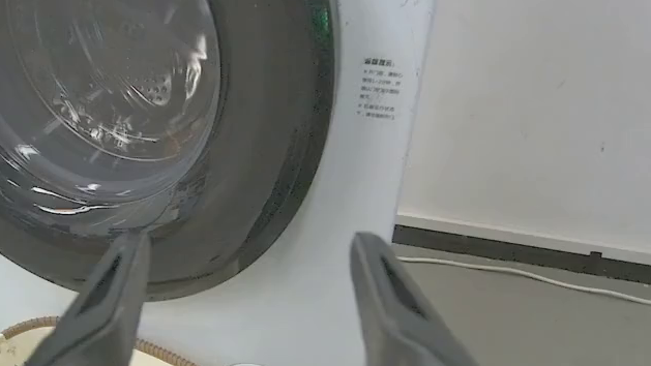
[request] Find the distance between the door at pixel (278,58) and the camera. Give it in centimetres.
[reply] Roughly 37.6 cm.
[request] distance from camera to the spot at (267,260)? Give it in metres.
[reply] Roughly 0.500 m.
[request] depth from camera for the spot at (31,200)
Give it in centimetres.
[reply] Roughly 49.6 cm.
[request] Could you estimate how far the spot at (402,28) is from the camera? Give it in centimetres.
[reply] Roughly 39.1 cm.
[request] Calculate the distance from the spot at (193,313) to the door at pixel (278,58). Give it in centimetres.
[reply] Roughly 31.7 cm.
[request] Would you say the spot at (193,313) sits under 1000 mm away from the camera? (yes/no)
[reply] Yes.
